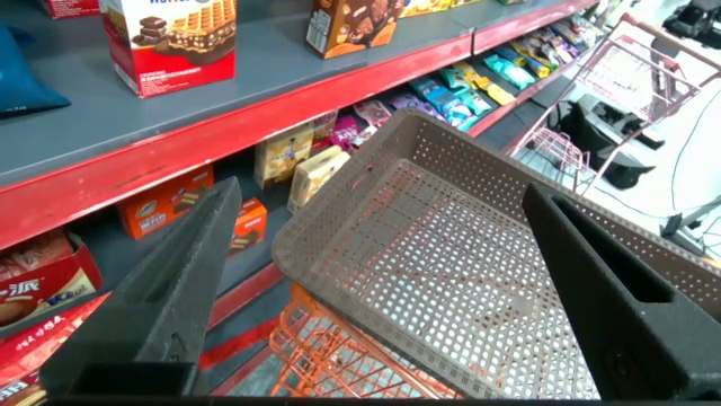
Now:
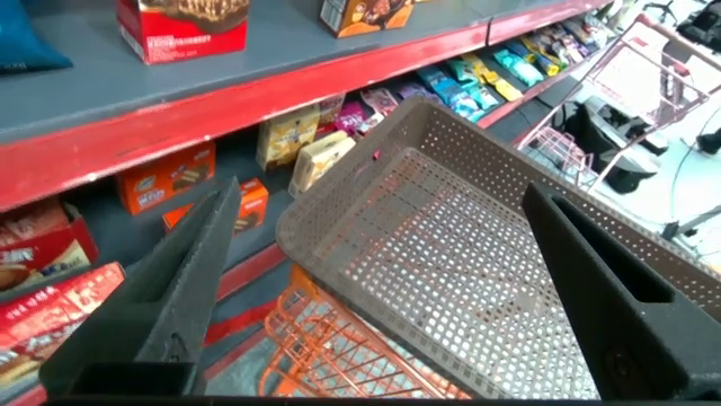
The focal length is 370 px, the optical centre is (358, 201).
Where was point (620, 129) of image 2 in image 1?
[615, 125]
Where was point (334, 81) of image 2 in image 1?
[324, 100]
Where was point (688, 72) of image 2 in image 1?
[678, 66]
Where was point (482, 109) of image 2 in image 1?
[475, 115]
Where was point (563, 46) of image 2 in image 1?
[553, 48]
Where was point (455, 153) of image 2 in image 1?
[447, 163]
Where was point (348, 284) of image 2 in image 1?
[345, 298]
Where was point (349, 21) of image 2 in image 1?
[334, 43]
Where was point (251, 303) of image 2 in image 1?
[257, 320]
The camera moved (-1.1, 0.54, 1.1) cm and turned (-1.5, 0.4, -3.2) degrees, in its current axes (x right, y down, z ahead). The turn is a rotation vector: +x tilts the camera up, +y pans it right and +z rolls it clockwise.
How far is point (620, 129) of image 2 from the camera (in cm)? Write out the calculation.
Match in image 1: (615, 125)
Lens distortion: small
With the camera's turn undone = (615, 125) rotated by (1.5, -0.4, 3.2) degrees = (617, 130)
Shift in x = 617 - 620 = -3 px, too small to triangulate
Estimated depth ≈ 204.5 cm
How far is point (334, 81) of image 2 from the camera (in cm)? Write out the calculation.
Match in image 1: (324, 100)
Lens distortion: small
With the camera's turn undone = (324, 100) rotated by (1.5, -0.4, 3.2) degrees = (327, 88)
Shift in x = 327 - 334 = -7 px, too small to triangulate
Estimated depth ≈ 43.3 cm
